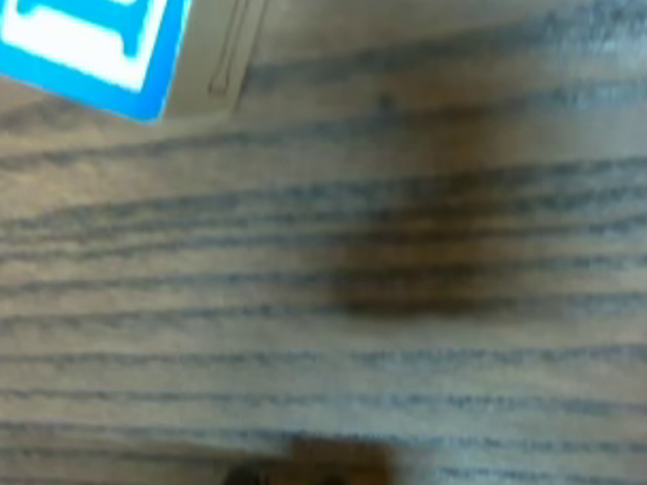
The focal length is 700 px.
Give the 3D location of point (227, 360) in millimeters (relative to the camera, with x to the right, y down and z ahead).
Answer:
(-18, 22, 129)

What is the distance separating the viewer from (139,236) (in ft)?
0.419

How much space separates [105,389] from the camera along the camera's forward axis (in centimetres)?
13.6

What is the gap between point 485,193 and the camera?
0.375 feet

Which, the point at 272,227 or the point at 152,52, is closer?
the point at 152,52

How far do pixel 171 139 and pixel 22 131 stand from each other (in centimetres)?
3.0

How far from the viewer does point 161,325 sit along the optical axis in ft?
0.428

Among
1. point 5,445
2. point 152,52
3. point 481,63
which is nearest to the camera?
point 152,52

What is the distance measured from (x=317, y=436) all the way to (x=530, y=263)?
50mm

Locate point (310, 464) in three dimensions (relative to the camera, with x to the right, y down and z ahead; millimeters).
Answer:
(-2, 42, 130)

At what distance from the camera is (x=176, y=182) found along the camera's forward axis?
124mm

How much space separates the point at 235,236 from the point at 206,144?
17 millimetres

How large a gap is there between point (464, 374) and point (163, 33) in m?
0.074

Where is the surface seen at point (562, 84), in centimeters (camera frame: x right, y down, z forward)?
(3.7, -2.5, 10.9)

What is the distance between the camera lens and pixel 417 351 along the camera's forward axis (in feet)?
0.399

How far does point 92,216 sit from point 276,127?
0.130 ft

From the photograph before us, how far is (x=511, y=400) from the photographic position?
12.0 cm

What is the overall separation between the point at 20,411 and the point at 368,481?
0.073m

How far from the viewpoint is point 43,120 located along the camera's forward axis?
0.127 m

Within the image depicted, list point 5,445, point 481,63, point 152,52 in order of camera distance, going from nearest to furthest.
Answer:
point 152,52 → point 481,63 → point 5,445

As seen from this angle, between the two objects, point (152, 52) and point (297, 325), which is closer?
point (152, 52)

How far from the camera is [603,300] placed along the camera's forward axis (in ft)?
0.373
